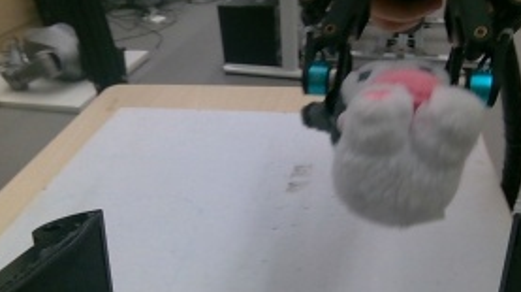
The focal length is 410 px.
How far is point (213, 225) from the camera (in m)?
0.41
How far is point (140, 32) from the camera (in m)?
3.04
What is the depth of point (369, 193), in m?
0.14
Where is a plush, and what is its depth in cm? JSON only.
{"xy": [409, 125], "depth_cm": 14.1}
